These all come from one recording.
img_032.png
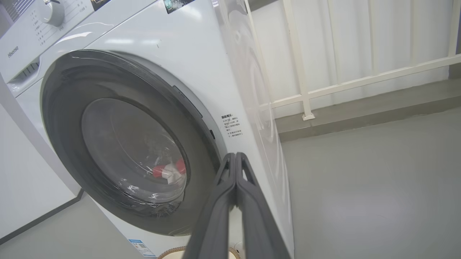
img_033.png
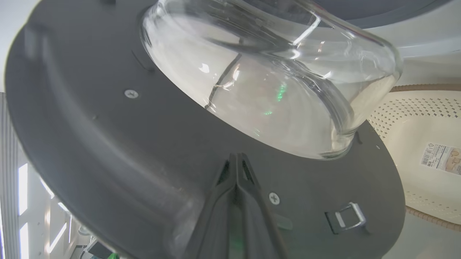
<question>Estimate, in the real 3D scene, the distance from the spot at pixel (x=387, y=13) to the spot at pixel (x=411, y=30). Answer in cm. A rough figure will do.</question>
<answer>approx. 5 cm</answer>
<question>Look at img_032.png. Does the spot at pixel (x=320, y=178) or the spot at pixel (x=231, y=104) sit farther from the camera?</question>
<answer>the spot at pixel (x=320, y=178)</answer>
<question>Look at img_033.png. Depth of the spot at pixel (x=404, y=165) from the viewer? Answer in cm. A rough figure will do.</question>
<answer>approx. 40 cm</answer>
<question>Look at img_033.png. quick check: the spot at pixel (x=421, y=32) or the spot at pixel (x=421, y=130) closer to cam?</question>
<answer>the spot at pixel (x=421, y=32)</answer>
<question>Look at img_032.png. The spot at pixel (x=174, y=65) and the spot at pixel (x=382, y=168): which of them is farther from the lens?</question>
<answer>the spot at pixel (x=382, y=168)</answer>
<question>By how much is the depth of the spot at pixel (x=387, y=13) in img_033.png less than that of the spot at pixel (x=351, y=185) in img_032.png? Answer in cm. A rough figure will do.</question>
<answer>39 cm</answer>
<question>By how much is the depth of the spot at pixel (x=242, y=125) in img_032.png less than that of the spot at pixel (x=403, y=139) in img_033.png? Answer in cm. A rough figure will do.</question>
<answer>7 cm</answer>
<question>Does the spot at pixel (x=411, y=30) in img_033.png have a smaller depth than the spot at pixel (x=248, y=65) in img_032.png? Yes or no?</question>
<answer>yes</answer>
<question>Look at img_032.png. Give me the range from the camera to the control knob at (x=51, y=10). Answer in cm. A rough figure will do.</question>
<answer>approx. 30 cm</answer>
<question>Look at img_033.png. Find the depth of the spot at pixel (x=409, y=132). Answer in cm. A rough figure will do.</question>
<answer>approx. 39 cm</answer>
